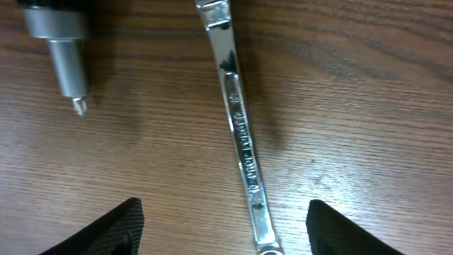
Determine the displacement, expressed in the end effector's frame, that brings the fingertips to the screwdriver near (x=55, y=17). 6.5 centimeters to the left, 7.3 centimeters up, 2.5 centimeters forward
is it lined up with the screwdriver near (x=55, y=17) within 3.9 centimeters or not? no
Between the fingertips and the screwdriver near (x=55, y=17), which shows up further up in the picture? the screwdriver near (x=55, y=17)
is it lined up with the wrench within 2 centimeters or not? no
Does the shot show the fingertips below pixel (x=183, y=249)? no
